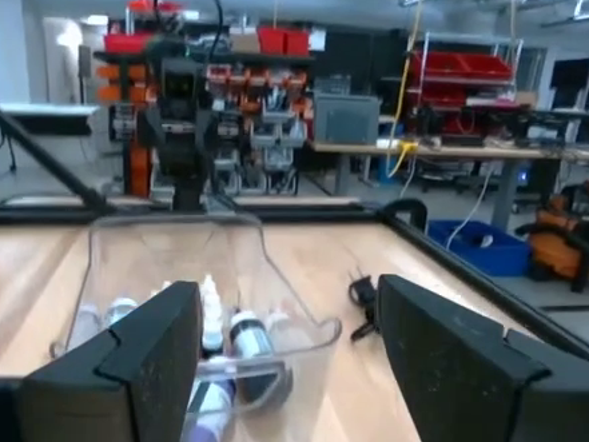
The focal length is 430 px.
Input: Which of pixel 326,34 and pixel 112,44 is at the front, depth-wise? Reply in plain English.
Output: Depth-wise, of pixel 326,34 and pixel 112,44, the nearer is pixel 112,44.
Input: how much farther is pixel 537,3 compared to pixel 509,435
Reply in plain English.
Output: The depth of pixel 537,3 minus the depth of pixel 509,435 comes out to 4.71 meters.
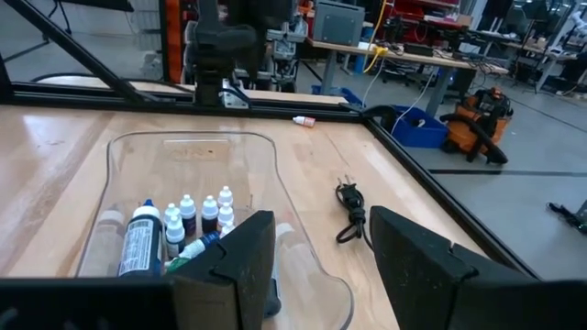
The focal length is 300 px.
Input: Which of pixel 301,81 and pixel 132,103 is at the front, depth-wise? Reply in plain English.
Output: Depth-wise, of pixel 301,81 and pixel 132,103, the nearer is pixel 132,103.
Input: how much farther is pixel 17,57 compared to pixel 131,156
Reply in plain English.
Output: The depth of pixel 17,57 minus the depth of pixel 131,156 comes out to 2.38 meters.
